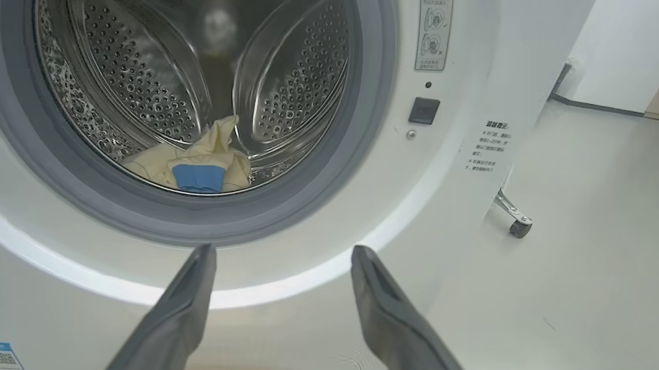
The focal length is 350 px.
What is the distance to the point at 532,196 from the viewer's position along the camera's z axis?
1.361 metres

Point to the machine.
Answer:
[38, 299]

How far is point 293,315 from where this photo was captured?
0.404 meters

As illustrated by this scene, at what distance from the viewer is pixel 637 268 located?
1.094 meters

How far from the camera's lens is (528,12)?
0.276 m

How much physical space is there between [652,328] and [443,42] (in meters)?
0.995

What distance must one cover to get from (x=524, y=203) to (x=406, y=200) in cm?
113.4

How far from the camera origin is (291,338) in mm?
426

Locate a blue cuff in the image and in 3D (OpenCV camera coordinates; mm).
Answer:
(194,172), at (-172, -16, 436)

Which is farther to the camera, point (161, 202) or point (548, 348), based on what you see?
point (548, 348)

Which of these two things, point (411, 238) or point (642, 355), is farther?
point (642, 355)

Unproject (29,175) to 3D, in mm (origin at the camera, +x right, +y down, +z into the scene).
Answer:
(-268, -9, 282)

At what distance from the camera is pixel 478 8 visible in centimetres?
27.8

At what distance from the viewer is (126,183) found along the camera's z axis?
371mm

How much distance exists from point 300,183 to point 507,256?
2.809 ft

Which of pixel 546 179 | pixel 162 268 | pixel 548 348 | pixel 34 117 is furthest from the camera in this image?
pixel 546 179

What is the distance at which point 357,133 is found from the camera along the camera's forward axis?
1.047ft

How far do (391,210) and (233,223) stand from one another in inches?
6.26

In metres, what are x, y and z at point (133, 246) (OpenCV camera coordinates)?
(-0.203, 0.064, 0.342)
